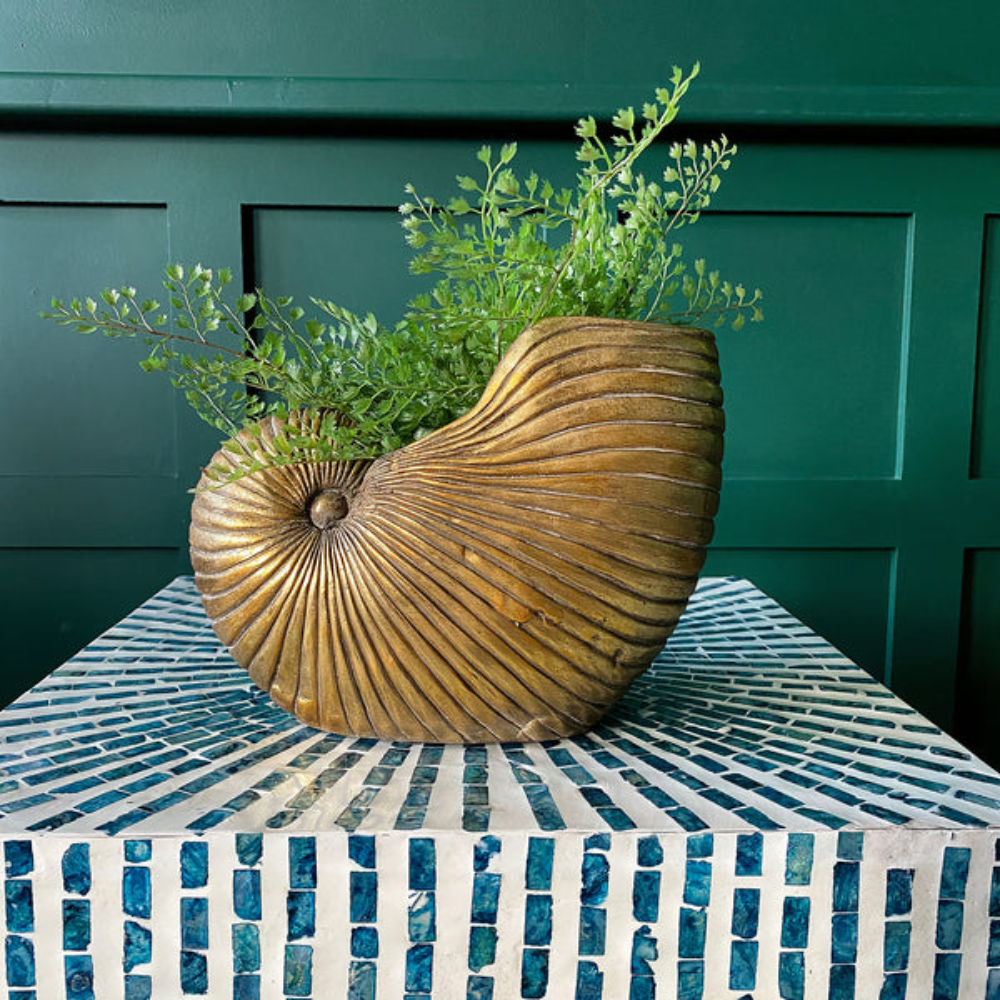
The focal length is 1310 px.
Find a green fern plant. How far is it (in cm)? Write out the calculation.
Location: (459, 315)
Edges: (184, 390), (734, 155)
Apparent size = sqrt((734 - 184)^2 + (390 - 155)^2) = 598 px
Physical size: about 40.1 cm
Depth = focal length * physical size / apparent size = 1310 * 40.1 / 598 = 87.8 cm
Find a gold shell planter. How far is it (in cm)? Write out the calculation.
Location: (480, 549)
Edges: (240, 664), (720, 429)
Apparent size = sqrt((720 - 240)^2 + (664 - 429)^2) = 534 px
Physical size: about 33.6 cm
Depth = focal length * physical size / apparent size = 1310 * 33.6 / 534 = 82.4 cm
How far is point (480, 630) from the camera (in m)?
0.814
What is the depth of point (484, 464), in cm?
81.9
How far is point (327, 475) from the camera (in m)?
0.853
